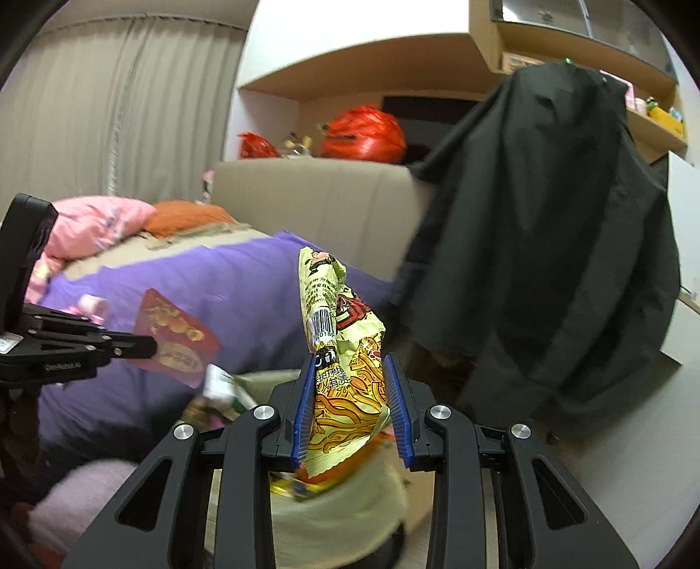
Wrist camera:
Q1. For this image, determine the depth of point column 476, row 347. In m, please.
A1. 0.510

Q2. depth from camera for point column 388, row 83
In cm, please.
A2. 114.0

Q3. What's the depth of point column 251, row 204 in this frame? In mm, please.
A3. 1194

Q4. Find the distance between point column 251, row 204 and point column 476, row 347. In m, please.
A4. 1.141

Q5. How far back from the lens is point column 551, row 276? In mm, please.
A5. 322

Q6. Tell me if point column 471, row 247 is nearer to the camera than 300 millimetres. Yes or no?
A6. No.

